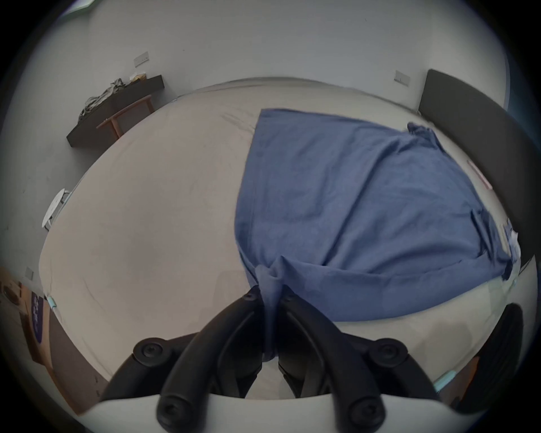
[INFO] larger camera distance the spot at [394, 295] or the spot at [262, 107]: The spot at [262, 107].
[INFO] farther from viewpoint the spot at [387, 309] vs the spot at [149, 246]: The spot at [149, 246].
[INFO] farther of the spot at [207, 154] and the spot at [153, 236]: The spot at [207, 154].
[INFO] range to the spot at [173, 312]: 11.3 centimeters.
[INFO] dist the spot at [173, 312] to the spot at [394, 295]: 21.5 centimeters.
